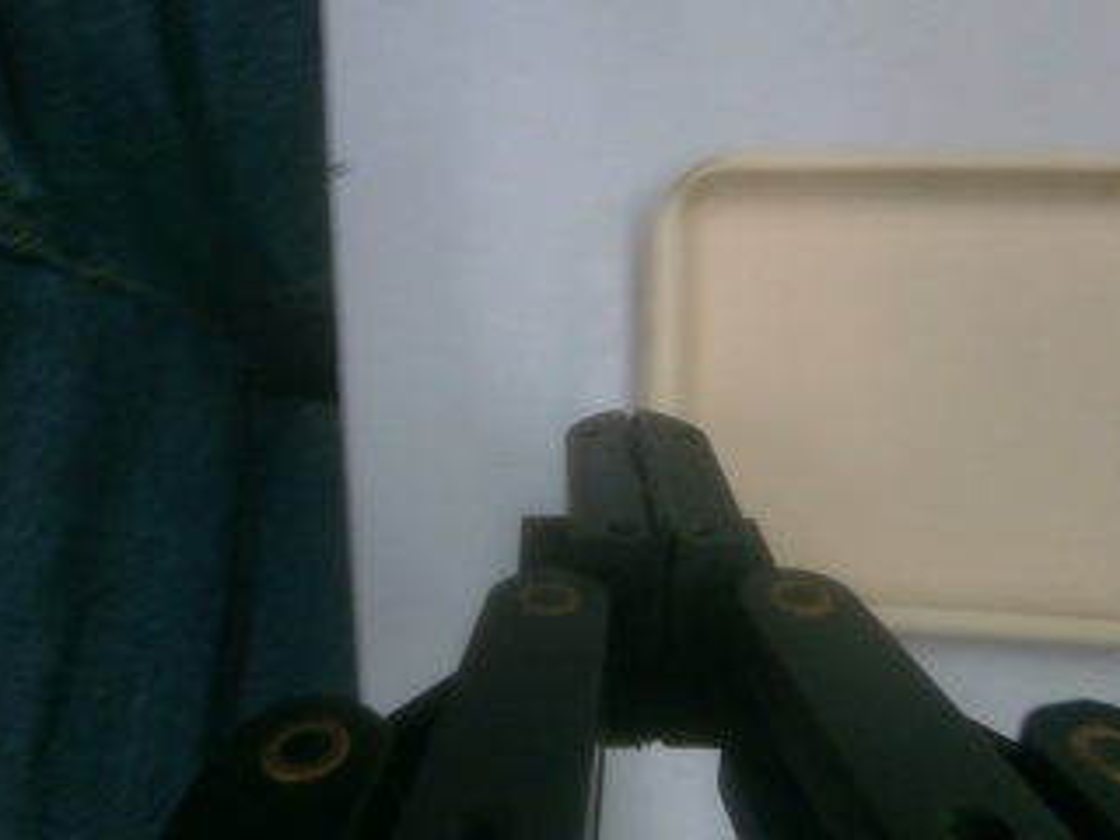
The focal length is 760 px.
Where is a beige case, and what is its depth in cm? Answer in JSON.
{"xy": [974, 344], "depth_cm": 14.0}
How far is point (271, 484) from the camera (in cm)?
21.4
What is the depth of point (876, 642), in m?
0.065
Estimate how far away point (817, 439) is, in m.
0.140
